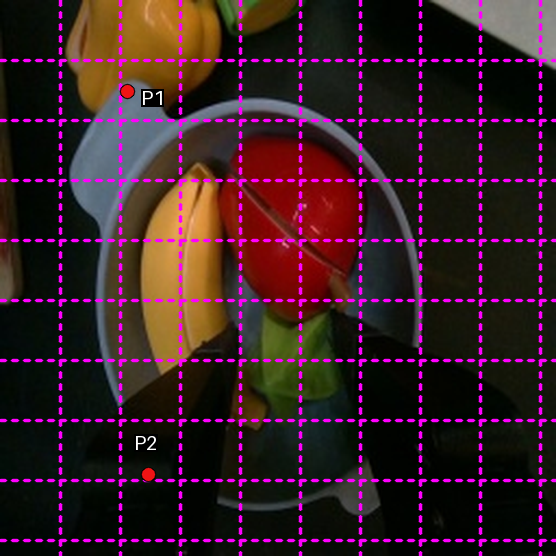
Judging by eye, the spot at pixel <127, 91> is 11.1cm from the camera.
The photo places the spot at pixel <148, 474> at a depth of 6.9cm.
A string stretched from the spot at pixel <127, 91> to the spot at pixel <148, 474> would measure 9.0cm.
